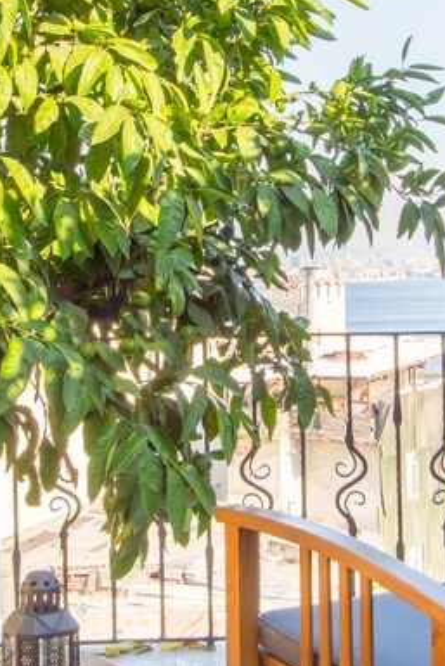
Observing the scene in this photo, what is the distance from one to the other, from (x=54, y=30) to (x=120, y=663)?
221 cm

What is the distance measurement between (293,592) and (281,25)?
5859 millimetres

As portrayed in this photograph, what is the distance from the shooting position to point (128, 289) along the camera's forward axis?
7.48 feet

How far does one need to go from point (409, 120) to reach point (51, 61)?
0.98 m

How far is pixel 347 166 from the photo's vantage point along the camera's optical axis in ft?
7.72

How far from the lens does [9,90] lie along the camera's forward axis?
1645mm

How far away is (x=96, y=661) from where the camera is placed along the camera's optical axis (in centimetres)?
215

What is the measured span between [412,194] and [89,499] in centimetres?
99

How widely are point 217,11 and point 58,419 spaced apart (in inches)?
32.7

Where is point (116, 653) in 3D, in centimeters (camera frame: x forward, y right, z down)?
(358, -33, 99)

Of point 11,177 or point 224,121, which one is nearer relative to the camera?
point 11,177

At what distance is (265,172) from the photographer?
2258 mm

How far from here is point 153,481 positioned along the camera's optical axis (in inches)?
72.8

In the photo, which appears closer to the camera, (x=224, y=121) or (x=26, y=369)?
(x=26, y=369)

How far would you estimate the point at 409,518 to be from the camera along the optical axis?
14.8 m

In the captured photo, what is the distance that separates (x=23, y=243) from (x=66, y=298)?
1.79ft

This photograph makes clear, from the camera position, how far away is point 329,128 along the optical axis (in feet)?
7.93

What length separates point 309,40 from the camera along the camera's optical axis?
2.27 m

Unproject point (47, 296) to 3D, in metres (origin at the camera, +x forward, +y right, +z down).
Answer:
(1.91, -0.29, -0.06)

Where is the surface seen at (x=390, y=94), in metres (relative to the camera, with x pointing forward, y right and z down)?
(2.46, 0.36, -0.52)

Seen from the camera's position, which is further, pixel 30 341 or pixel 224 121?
pixel 224 121
